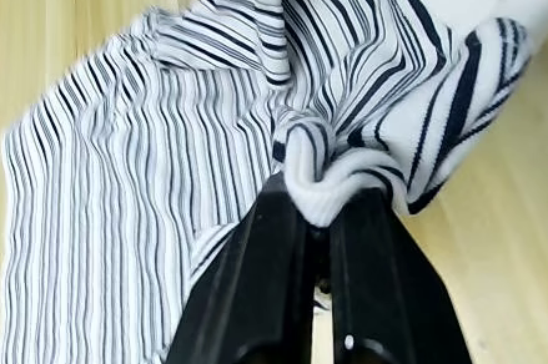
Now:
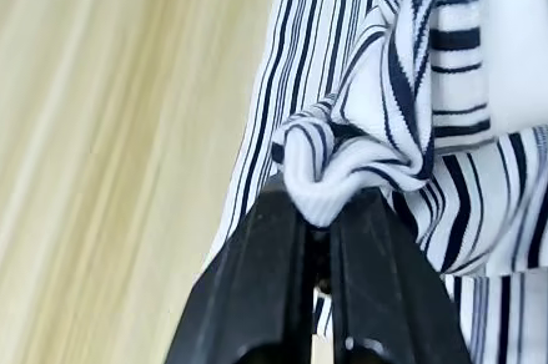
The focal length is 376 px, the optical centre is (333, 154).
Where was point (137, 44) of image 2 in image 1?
out of view
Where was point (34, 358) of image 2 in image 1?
out of view
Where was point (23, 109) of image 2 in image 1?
out of view
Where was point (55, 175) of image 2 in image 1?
out of view
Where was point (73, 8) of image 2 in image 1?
out of view
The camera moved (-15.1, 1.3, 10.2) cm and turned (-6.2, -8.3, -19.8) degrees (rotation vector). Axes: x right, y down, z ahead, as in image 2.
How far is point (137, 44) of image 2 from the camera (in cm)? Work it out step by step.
Same point in image 1: out of view, so can't triangulate
Estimated depth ≈ 29.4 cm
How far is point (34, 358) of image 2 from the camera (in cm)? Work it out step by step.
Same point in image 1: out of view, so can't triangulate
Estimated depth ≈ 23.2 cm
